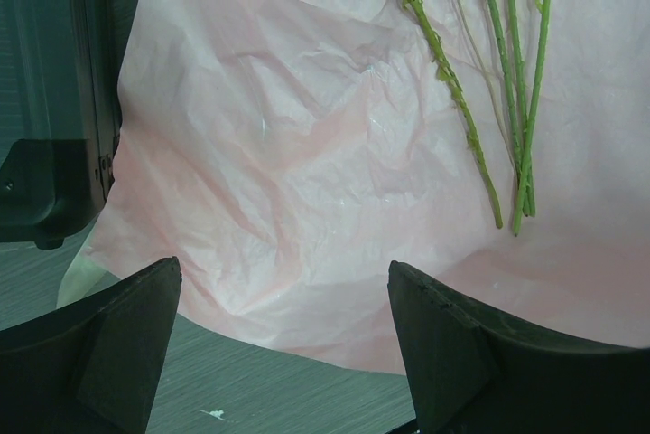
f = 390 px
- How far forward must the end effector still travel before its fingertips draw even with the black case at <14, 61>? [centimetres] Just the number.
= 7.5
- Which way is the black case at <14, 61>, left or right of the gripper jaws?
= left
